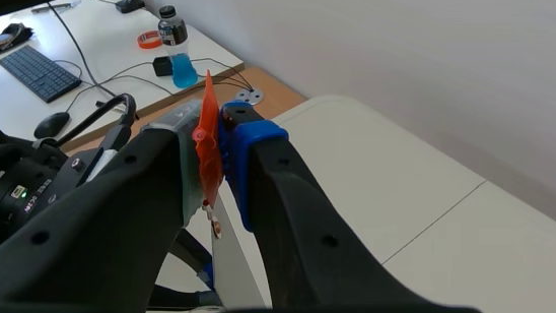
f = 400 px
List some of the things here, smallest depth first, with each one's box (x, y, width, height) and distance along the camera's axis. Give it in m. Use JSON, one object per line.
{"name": "black computer mouse", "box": [34, 112, 36, 27], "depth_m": 0.994}
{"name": "clear plastic bottle", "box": [158, 5, 40, 83], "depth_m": 0.998}
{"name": "black power adapter", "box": [153, 56, 19, 21], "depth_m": 1.132}

